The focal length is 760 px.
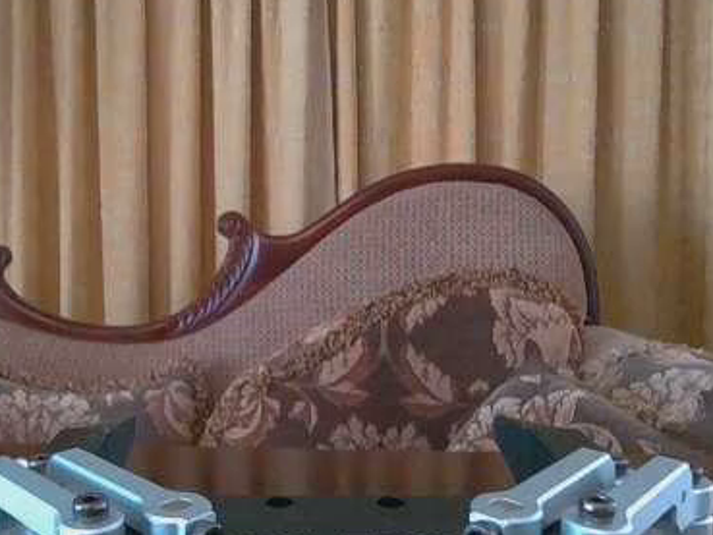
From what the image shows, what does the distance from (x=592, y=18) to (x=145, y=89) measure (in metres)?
1.294

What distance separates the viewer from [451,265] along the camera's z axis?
162.8cm

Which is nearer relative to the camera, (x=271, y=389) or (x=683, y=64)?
(x=271, y=389)

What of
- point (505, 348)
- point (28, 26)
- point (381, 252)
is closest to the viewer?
point (505, 348)

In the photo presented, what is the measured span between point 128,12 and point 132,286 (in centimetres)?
80.0

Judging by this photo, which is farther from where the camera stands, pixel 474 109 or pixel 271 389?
pixel 474 109

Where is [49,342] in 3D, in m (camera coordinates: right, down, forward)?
(-0.691, 0.170, 1.647)

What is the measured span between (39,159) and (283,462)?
1.938 metres

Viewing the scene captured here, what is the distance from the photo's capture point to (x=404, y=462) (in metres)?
0.508

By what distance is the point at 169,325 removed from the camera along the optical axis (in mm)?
1696

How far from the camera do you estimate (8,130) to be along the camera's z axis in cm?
213.6

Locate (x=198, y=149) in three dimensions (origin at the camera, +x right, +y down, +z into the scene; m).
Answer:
(-0.462, -0.345, 2.172)

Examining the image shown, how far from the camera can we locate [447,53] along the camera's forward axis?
220.8 cm

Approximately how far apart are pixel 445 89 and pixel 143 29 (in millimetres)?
892

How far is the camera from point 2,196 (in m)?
2.162

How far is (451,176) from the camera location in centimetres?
169.2

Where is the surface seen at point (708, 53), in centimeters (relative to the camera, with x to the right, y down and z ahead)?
(98.6, -60.7, 221.9)

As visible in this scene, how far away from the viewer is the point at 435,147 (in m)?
2.241

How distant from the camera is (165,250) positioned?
2205mm

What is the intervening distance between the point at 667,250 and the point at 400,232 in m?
1.025

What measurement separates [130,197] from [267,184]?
0.406 meters

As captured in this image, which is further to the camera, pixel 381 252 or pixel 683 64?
pixel 683 64

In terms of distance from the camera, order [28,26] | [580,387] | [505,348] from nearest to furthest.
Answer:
[580,387], [505,348], [28,26]
